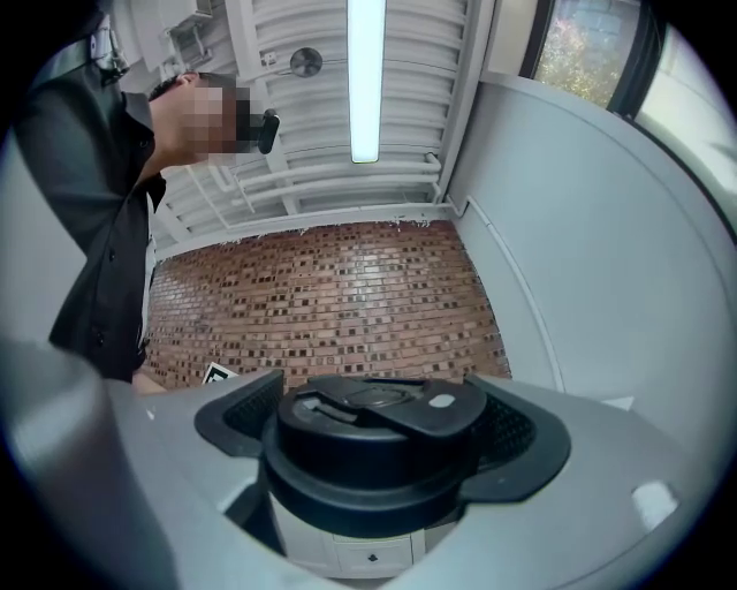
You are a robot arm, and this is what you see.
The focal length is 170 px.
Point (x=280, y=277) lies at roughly 1.36 m from the camera.
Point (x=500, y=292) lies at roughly 1.11 m from the camera.
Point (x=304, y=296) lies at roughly 1.27 m from the camera.
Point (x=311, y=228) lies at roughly 1.62 m from the camera.
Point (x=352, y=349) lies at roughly 1.10 m from the camera.
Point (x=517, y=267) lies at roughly 0.93 m from the camera.
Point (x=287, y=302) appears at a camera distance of 1.25 m.
